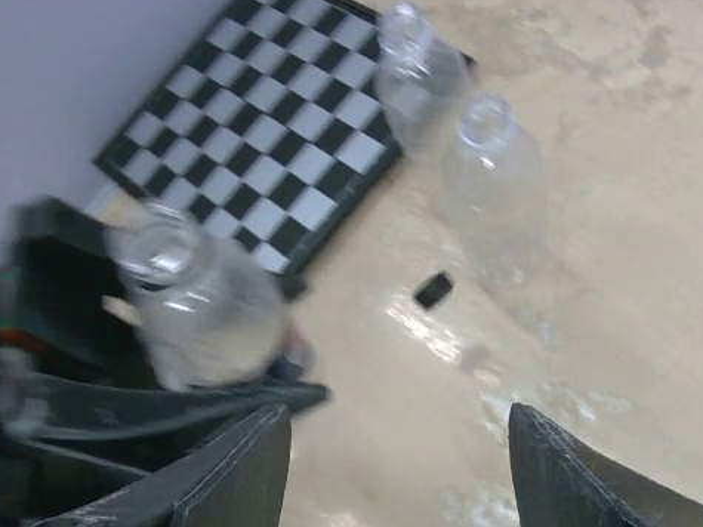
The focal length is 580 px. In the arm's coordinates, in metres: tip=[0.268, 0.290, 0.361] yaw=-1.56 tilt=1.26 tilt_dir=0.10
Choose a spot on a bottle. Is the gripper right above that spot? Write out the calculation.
Bottle: pixel (422, 83)
Spot straight below the gripper: (514, 522)
Gap right in the picture ≈ -0.026 m
Gap up in the picture ≈ 0.269 m
Picture right, in the arm's axes = (cos(yaw), sin(yaw)) = (cos(-1.56), sin(-1.56)) = (0.011, -1.000)
Picture up, in the arm's axes = (-sin(yaw), cos(yaw)) = (1.000, 0.011)
Move = gap right · picture right + gap up · picture up = -0.026 · (0.011, -1.000) + 0.269 · (1.000, 0.011) = (0.269, 0.029) m
Target = tip + move = (0.268, 0.290) + (0.269, 0.029) = (0.537, 0.319) m
Length of the move = √(0.269² + 0.029²) = 0.271 m
Lined up (within 0.02 m)? 0.271 ≥ 0.02, so no
